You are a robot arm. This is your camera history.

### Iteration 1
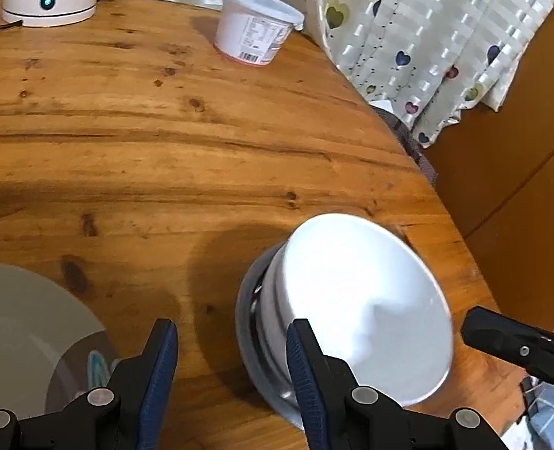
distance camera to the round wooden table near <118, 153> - 26 centimetres

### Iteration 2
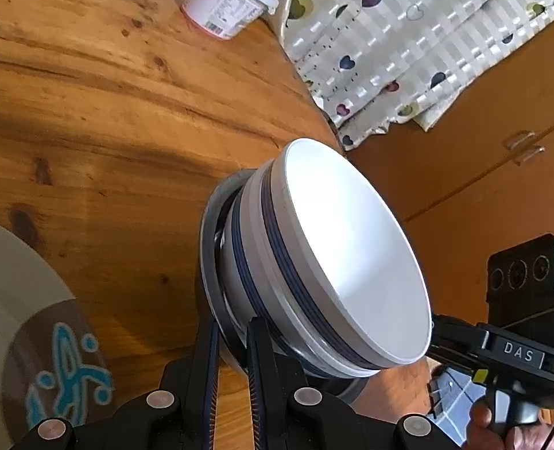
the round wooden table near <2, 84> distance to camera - 16 centimetres
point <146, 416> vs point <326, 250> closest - point <146, 416>
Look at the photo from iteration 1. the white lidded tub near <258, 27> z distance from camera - 40 centimetres
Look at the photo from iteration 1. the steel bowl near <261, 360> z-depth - 16 centimetres
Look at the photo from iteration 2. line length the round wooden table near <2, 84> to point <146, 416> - 22 centimetres
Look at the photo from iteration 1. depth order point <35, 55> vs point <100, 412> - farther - point <35, 55>
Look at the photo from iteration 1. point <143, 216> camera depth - 23 centimetres
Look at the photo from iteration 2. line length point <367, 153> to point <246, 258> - 111 centimetres
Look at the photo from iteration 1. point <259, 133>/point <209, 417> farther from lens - point <259, 133>
